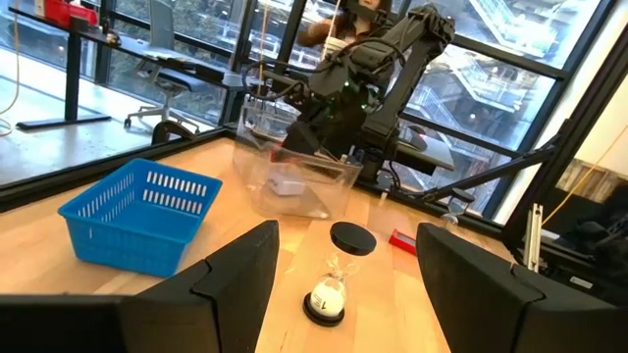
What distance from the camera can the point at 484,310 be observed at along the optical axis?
2.75 inches

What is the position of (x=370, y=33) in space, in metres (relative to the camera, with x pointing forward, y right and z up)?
(0.729, 0.123, 0.337)

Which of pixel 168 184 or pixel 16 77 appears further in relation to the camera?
pixel 16 77

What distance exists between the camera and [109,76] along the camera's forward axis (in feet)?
11.525

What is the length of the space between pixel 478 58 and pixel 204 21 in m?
2.793

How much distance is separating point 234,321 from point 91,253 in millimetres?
295

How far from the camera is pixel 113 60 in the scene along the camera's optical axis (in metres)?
3.445

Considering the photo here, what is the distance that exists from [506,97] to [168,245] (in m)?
3.452

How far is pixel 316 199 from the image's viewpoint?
1.735 feet

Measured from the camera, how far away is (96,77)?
11.583 feet

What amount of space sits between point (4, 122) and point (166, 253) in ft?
9.475

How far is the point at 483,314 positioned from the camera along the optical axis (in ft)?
0.229

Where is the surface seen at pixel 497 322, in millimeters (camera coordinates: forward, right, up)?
(65, 38, -29)

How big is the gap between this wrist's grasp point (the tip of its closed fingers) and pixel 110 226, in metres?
0.252

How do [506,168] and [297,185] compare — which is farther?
[506,168]

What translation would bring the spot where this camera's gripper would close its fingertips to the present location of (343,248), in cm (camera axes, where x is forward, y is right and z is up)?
(18.5, 1.5, -4.5)

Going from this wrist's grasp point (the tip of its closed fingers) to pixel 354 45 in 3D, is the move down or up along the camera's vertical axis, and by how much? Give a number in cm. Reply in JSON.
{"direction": "up", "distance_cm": 26.1}

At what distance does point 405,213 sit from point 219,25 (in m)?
3.401

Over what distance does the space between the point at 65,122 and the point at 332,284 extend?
3079 millimetres

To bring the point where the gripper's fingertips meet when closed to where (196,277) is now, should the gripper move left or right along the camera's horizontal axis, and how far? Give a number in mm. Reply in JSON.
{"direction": "left", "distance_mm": 35}

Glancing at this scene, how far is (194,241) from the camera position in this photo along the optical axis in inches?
14.98

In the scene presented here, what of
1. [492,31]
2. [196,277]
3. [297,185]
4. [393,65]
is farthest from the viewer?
[492,31]

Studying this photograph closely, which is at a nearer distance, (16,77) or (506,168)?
(506,168)

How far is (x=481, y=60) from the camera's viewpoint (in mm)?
2959

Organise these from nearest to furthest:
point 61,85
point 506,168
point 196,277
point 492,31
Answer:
point 196,277 → point 506,168 → point 492,31 → point 61,85

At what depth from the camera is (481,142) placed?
3.191 metres

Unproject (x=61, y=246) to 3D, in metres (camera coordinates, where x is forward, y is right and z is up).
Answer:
(0.304, -0.247, -0.065)
